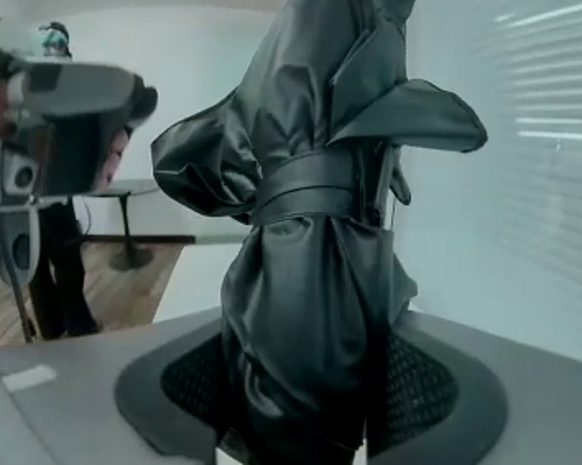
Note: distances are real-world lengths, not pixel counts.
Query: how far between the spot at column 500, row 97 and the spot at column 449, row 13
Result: Approx. 0.26 meters
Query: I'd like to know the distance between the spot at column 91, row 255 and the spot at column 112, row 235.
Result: Approx. 0.40 meters
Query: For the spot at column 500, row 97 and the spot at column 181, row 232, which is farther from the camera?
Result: The spot at column 181, row 232
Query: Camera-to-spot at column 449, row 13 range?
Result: Approx. 0.36 meters
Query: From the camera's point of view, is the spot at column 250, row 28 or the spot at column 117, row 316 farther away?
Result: The spot at column 250, row 28
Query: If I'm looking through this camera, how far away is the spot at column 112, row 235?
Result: Approx. 2.56 meters
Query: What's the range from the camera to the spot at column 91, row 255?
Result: Approx. 2.21 meters
